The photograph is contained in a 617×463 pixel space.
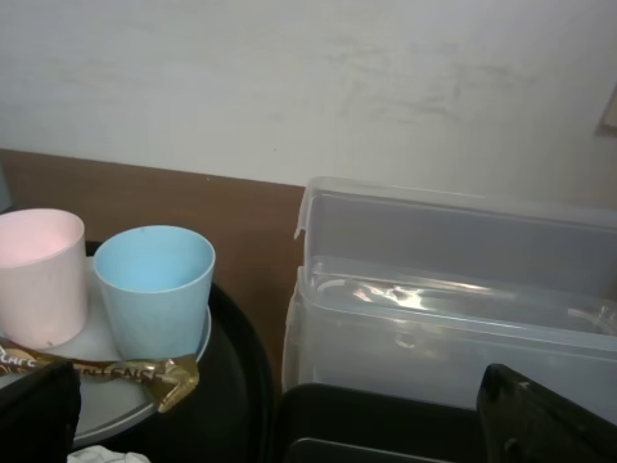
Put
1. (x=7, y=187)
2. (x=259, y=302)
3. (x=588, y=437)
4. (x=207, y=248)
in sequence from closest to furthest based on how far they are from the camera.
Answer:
(x=588, y=437) → (x=207, y=248) → (x=259, y=302) → (x=7, y=187)

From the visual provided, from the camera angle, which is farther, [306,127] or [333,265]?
[306,127]

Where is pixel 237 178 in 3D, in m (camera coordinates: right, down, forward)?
(-0.109, -0.081, 0.627)

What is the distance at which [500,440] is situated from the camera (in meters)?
0.089

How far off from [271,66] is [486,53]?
271mm

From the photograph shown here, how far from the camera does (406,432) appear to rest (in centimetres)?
26.5

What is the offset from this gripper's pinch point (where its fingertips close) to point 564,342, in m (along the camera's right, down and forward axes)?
(0.143, 0.024, 0.136)

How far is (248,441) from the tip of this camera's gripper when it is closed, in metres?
0.194

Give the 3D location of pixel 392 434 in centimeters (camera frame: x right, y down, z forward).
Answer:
(5.2, 12.7, 26.6)

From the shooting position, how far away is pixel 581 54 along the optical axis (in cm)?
53.0

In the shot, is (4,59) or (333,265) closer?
(333,265)

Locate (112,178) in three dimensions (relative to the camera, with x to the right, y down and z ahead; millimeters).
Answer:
(-283, -77, 581)

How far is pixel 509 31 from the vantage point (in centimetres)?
52.1

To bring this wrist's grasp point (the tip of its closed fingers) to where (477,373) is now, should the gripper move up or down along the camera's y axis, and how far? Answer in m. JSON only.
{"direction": "down", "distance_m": 0.048}

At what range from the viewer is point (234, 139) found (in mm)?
605

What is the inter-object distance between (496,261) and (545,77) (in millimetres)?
276

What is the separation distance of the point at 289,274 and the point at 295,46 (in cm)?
30.5

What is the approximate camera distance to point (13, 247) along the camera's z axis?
0.287 meters

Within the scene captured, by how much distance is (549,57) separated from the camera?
1.748 feet

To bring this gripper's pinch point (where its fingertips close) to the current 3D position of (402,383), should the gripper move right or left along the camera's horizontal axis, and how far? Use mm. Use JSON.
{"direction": "right", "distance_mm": 65}

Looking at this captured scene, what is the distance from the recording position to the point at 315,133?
59.4cm

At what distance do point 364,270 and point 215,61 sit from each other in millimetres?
347

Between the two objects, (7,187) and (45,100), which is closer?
(7,187)

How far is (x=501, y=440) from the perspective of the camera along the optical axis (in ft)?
0.290

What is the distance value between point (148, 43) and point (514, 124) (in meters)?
0.503

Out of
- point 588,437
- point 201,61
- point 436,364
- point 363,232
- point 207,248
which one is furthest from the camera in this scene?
point 201,61
